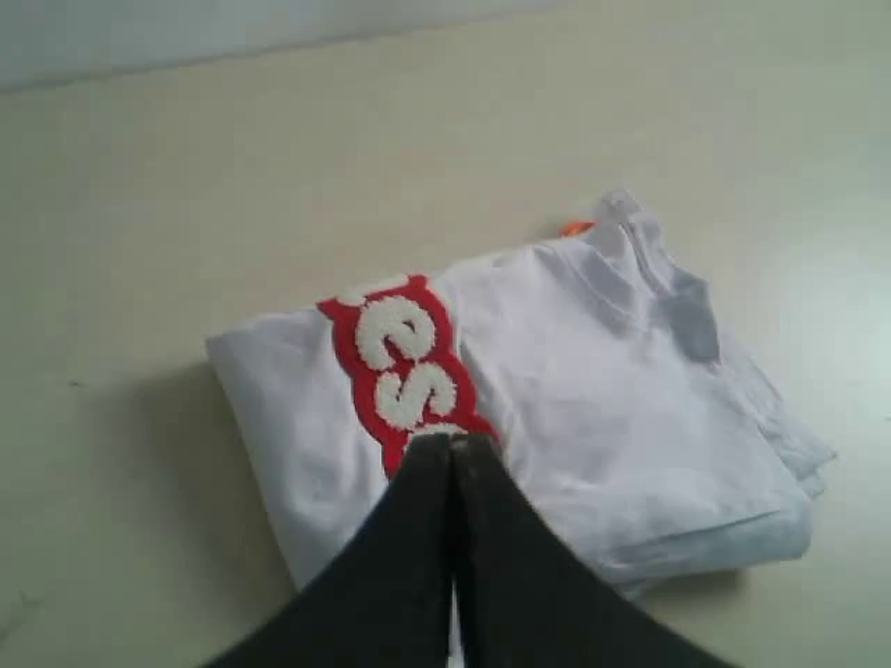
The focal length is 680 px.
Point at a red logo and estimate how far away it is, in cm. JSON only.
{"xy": [405, 369], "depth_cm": 37.8}
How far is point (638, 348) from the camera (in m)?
0.45
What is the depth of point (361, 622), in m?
0.07
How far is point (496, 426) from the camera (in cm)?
38.3
